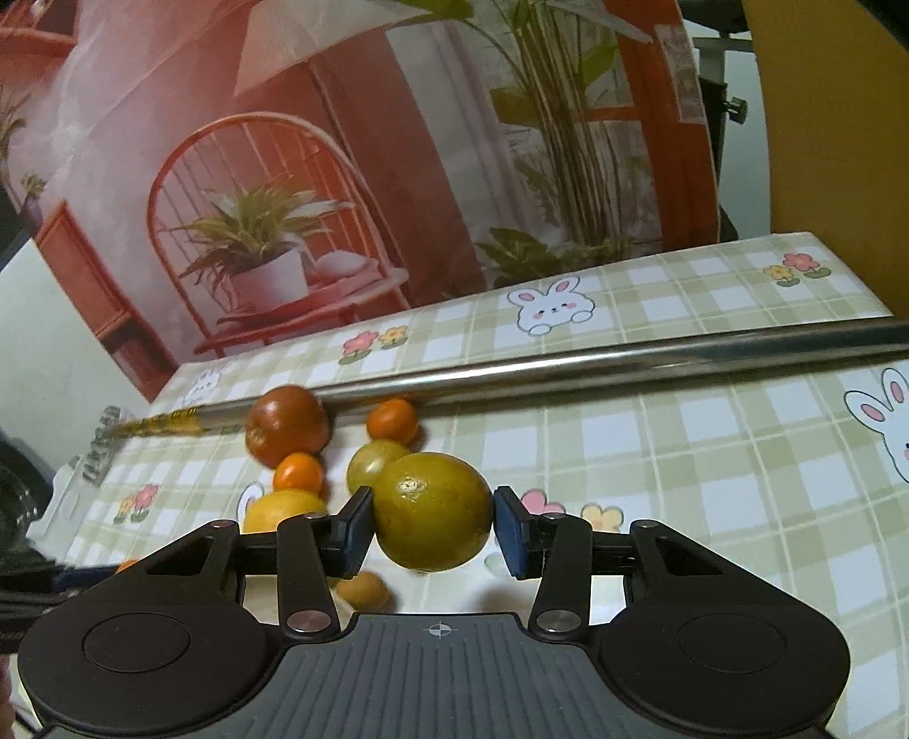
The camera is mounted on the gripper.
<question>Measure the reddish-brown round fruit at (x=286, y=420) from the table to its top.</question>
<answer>58 millimetres</answer>
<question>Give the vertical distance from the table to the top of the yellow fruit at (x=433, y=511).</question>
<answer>111 millimetres</answer>
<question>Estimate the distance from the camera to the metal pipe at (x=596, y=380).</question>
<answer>264 millimetres</answer>
